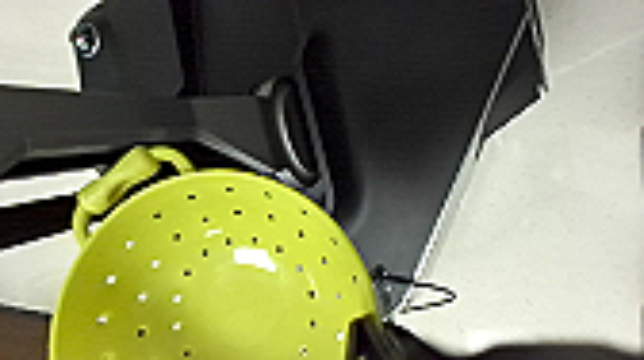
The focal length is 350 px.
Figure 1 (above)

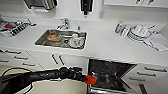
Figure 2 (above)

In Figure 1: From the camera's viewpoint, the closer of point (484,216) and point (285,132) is point (285,132).
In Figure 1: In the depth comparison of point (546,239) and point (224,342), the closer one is point (224,342).
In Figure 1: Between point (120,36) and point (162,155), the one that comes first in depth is point (162,155).
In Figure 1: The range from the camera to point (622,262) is 587 mm.
